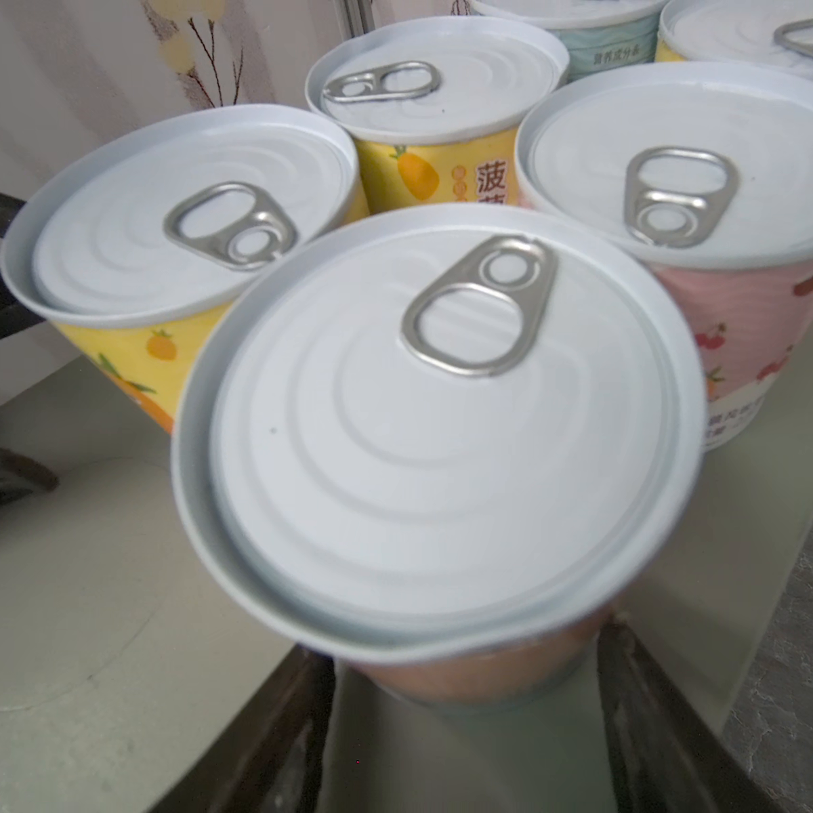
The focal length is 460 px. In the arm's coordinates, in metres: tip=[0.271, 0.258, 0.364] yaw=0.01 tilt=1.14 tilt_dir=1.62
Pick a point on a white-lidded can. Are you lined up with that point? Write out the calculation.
White-lidded can: at (435, 444)
Where the gripper would land if lowered straight down: (459, 653)
Gap right in the picture ≈ 0.001 m
Gap up in the picture ≈ 0.017 m
Picture right, in the arm's axes = (cos(yaw), sin(yaw)) = (cos(0.01), sin(0.01)) = (1.000, 0.010)
Picture up, in the arm's axes = (-sin(yaw), cos(yaw)) = (-0.010, 1.000)
Move = gap right × picture right + gap up × picture up = 0.001 × (1.000, 0.010) + 0.017 × (-0.010, 1.000) = (0.001, 0.017) m
Target = tip + move = (0.271, 0.258) + (0.001, 0.017) = (0.272, 0.275) m
Distance to move = √(0.001² + 0.017²) = 0.017 m
Lined up (within 0.02 m)? 0.017 < 0.02, so yes
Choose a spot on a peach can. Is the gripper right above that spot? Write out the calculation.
Peach can: at (137, 244)
Where the gripper would land if lowered straight down: (459, 653)
Gap right in the picture ≈ -0.065 m
Gap up in the picture ≈ 0.068 m
Picture right, in the arm's axes = (cos(yaw), sin(yaw)) = (cos(0.01), sin(0.01)) = (1.000, 0.010)
Picture up, in the arm's axes = (-sin(yaw), cos(yaw)) = (-0.010, 1.000)
Move = gap right × picture right + gap up × picture up = -0.065 × (1.000, 0.010) + 0.068 × (-0.010, 1.000) = (-0.066, 0.067) m
Target = tip + move = (0.271, 0.258) + (-0.066, 0.067) = (0.205, 0.325) m
Distance to move = √((-0.066)² + 0.067²) = 0.094 m
Lined up (within 0.02 m)? 0.094 ≥ 0.02, so no
